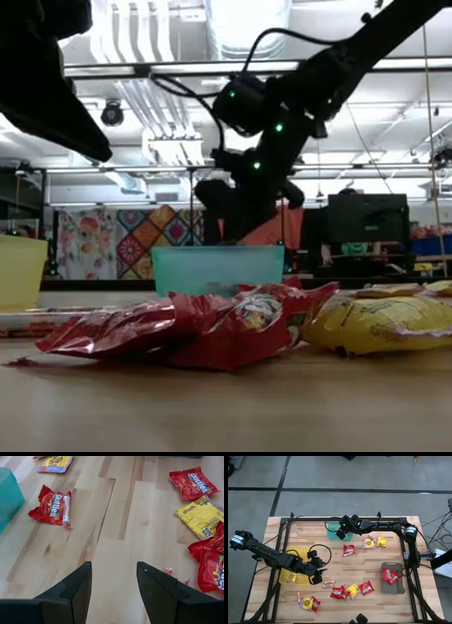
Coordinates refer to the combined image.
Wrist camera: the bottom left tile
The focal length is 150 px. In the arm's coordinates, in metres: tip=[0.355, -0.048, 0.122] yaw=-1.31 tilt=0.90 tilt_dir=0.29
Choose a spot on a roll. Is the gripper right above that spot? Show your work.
Roll: at (66, 505)
Going straight down, the gripper lands at: (113, 600)
Error right in the picture ≈ -0.084 m
Error up in the picture ≈ 0.175 m
Picture right, in the arm's axes = (cos(yaw), sin(yaw)) = (cos(-1.31), sin(-1.31)) = (0.258, -0.966)
Picture up, in the arm's axes = (-sin(yaw), cos(yaw)) = (0.966, 0.258)
Move = error right * picture right + error up * picture up = -0.084 * (0.258, -0.966) + 0.175 * (0.966, 0.258) = (0.147, 0.126) m
Goal = tip + move = (0.355, -0.048) + (0.147, 0.126) = (0.502, 0.078) m
Length of the move = sqrt(0.147^2 + 0.126^2) = 0.194 m
Lined up (within 0.02 m)? 0.194 >= 0.02, so no
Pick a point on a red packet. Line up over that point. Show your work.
Red packet: at (51, 503)
Going straight down, the gripper lands at: (113, 600)
Error right in the picture ≈ -0.116 m
Error up in the picture ≈ 0.183 m
Picture right, in the arm's axes = (cos(yaw), sin(yaw)) = (cos(-1.31), sin(-1.31)) = (0.258, -0.966)
Picture up, in the arm's axes = (-sin(yaw), cos(yaw)) = (0.966, 0.258)
Move = error right * picture right + error up * picture up = -0.116 * (0.258, -0.966) + 0.183 * (0.966, 0.258) = (0.147, 0.159) m
Goal = tip + move = (0.355, -0.048) + (0.147, 0.159) = (0.502, 0.111) m
Length of the move = sqrt(0.147^2 + 0.159^2) = 0.217 m
Already lined up (within 0.02 m)? 0.217 >= 0.02, so no
